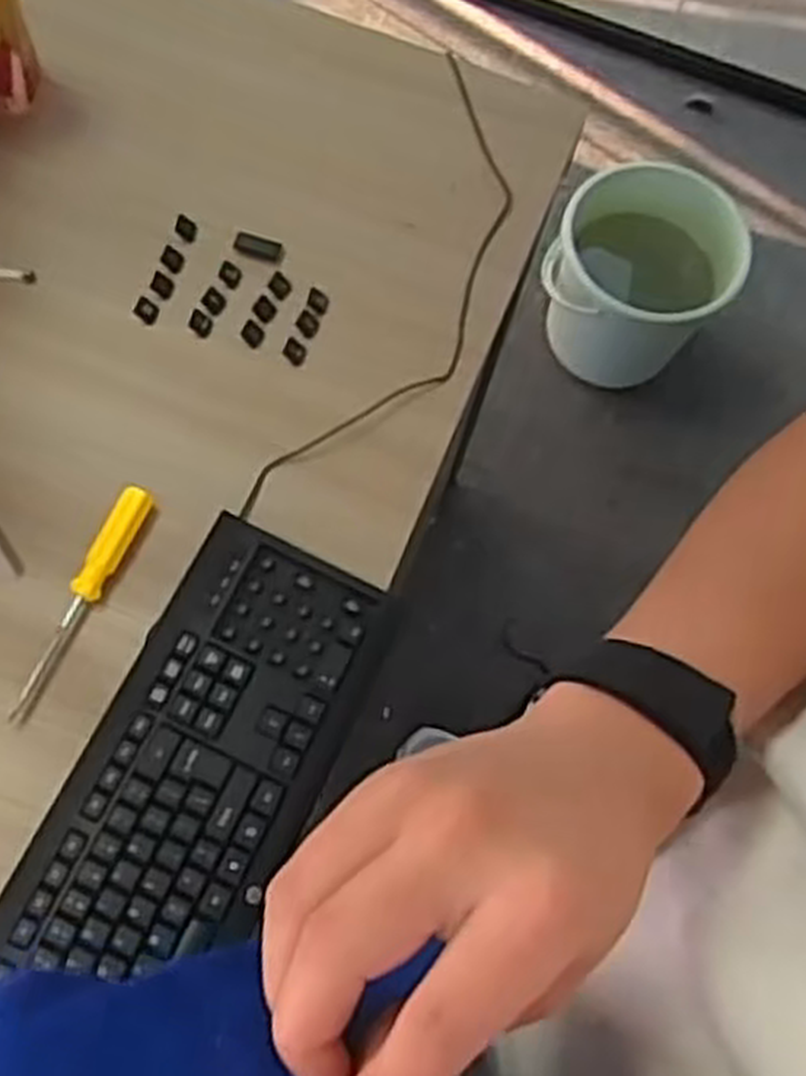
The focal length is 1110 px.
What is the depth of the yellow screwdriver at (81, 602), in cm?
78.2
